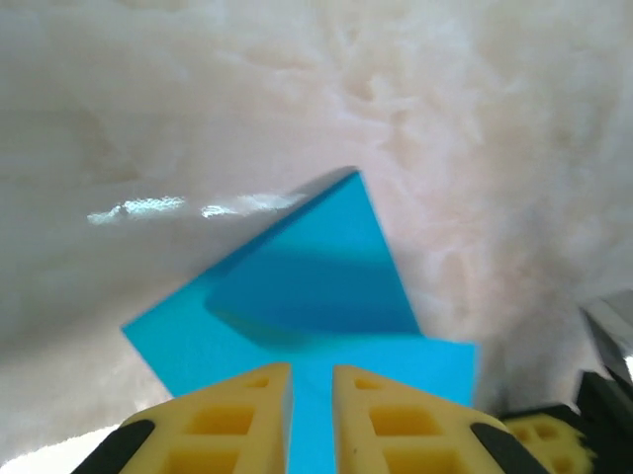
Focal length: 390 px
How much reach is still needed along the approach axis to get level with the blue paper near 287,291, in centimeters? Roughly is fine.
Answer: About 4 centimeters
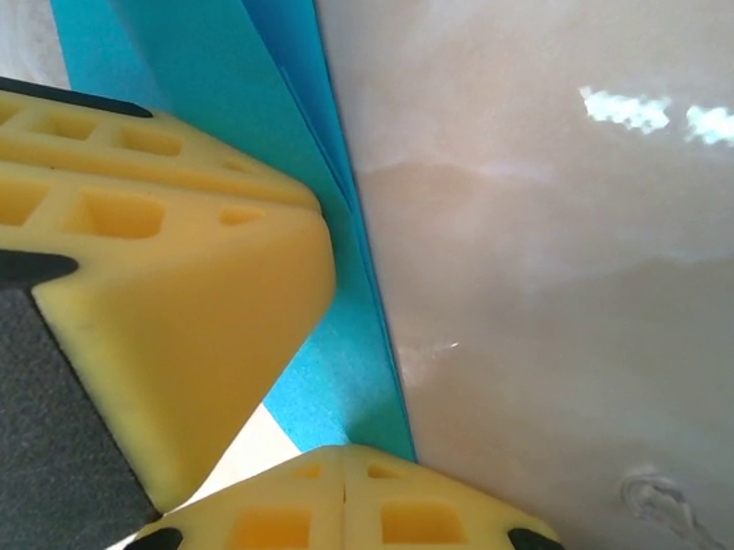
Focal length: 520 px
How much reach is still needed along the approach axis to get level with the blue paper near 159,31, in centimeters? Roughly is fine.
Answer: About 4 centimeters
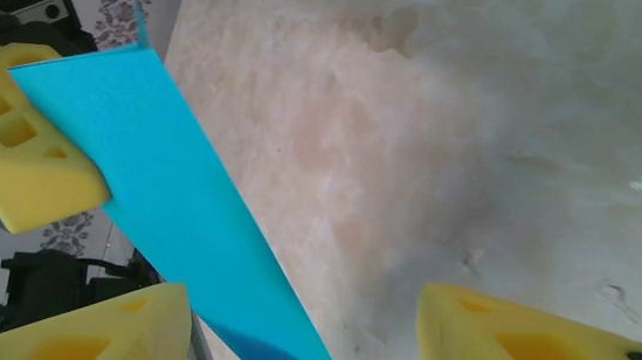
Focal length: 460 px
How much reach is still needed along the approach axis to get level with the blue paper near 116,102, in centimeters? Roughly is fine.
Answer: About 2 centimeters
